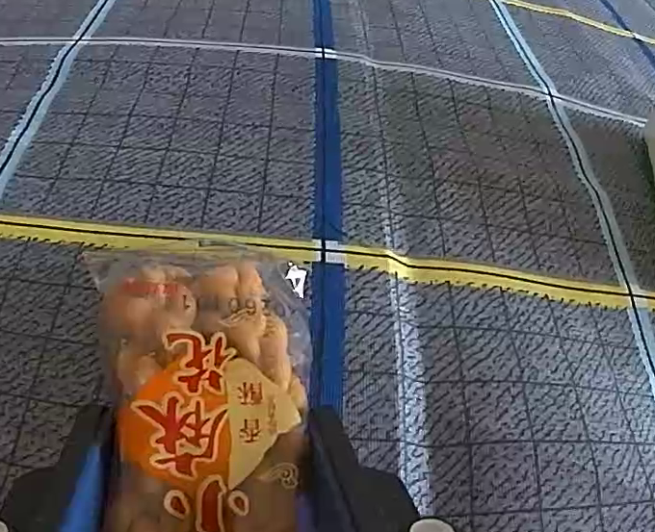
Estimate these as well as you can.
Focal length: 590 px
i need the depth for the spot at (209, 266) 13.1 centimetres
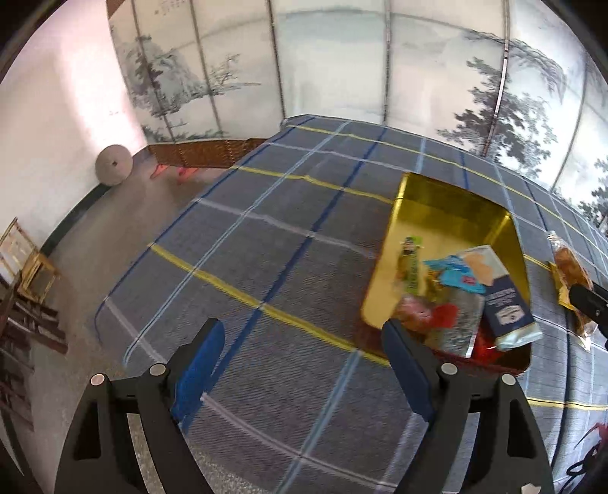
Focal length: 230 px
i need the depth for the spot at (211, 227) 30.8 centimetres
